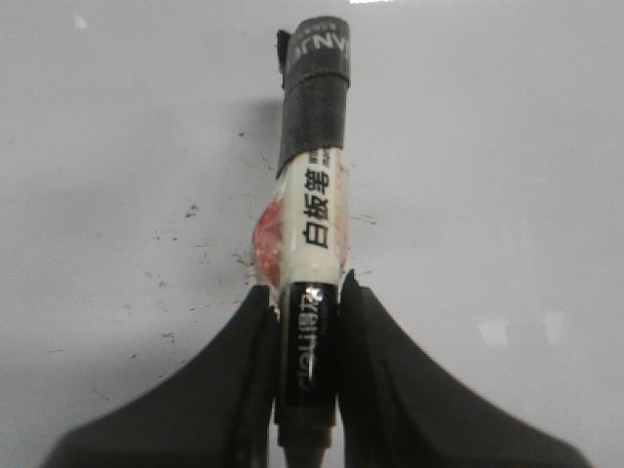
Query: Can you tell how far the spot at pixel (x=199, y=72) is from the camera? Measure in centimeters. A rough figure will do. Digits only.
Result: 19
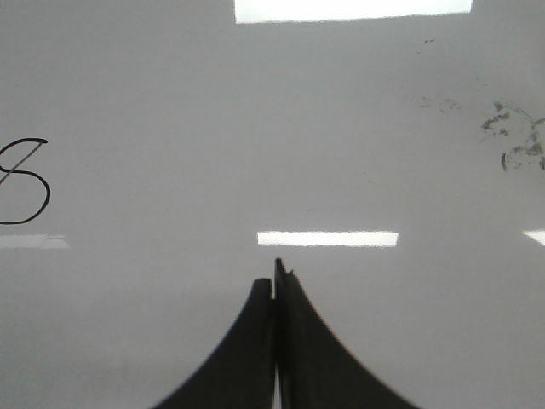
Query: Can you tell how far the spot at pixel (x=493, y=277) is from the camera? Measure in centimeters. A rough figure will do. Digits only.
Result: 32
